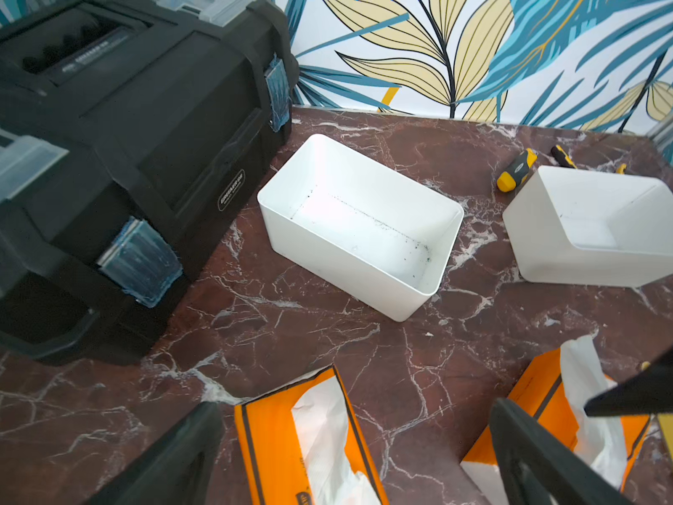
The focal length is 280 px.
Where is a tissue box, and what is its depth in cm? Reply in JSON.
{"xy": [275, 463], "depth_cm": 20.9}
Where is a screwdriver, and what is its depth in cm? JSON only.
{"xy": [513, 176], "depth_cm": 49.4}
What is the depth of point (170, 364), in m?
0.30
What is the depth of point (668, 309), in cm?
43.4
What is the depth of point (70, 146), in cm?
19.4
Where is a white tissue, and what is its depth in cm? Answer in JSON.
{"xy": [340, 486], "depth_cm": 20.3}
